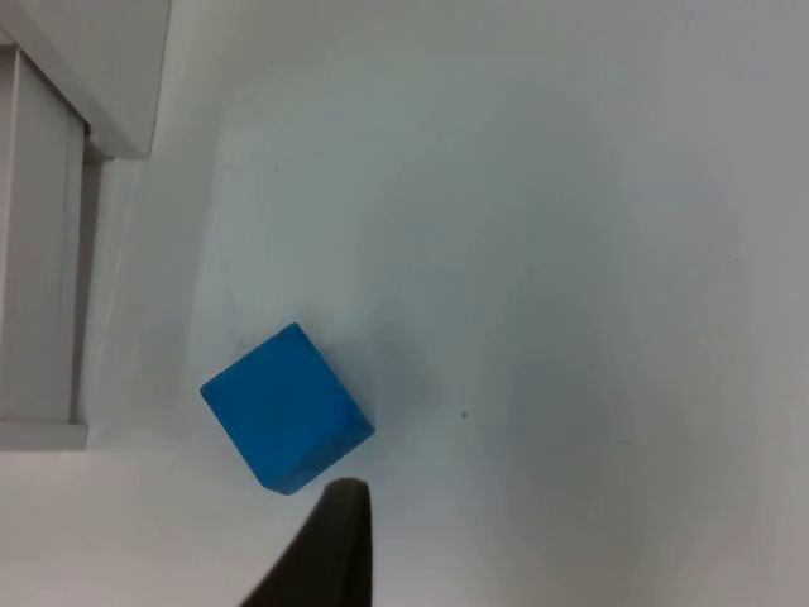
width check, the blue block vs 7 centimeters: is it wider no
